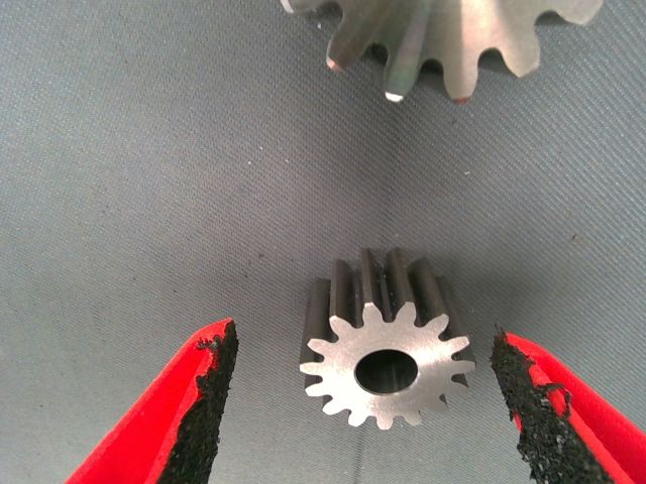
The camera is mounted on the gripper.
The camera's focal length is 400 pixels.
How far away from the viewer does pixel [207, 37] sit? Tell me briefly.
It's about 8.4 centimetres away.

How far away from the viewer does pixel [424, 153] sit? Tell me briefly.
It's about 9.5 centimetres away.

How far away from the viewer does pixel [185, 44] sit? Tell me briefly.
It's about 8.5 centimetres away.

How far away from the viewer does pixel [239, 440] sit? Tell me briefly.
It's about 15.2 centimetres away.

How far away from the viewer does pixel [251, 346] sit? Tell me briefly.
It's about 12.7 centimetres away.

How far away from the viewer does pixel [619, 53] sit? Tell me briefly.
It's about 8.4 centimetres away.

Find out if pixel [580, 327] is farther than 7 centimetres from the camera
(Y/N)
Y

